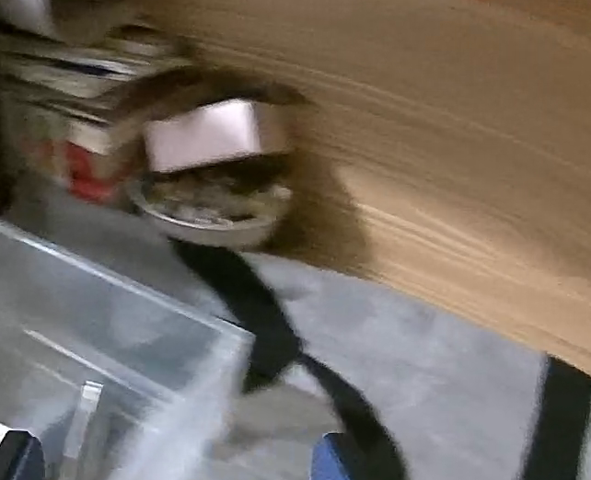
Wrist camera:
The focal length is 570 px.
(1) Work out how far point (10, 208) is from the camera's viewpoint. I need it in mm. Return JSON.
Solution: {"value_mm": 343}
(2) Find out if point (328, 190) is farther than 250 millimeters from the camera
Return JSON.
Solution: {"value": true}
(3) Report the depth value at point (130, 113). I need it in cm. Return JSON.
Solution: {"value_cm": 34.9}
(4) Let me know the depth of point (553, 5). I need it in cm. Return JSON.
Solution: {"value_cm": 29.8}
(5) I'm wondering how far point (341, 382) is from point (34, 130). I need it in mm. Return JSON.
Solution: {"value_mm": 256}
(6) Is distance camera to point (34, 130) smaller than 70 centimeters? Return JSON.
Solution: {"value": true}
